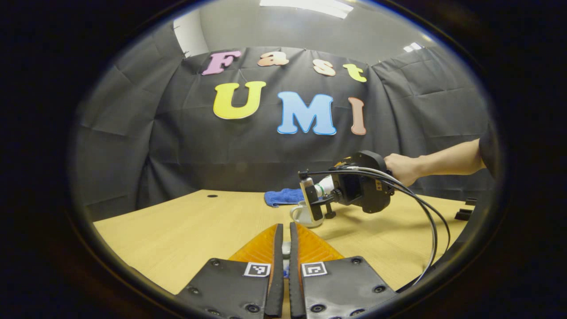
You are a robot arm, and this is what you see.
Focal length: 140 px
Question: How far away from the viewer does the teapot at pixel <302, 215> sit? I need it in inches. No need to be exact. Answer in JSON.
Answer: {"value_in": 14}

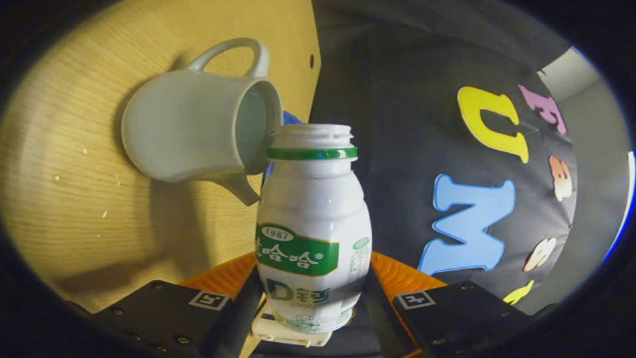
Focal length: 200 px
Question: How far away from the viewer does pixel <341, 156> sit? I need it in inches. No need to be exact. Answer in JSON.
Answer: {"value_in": 3}

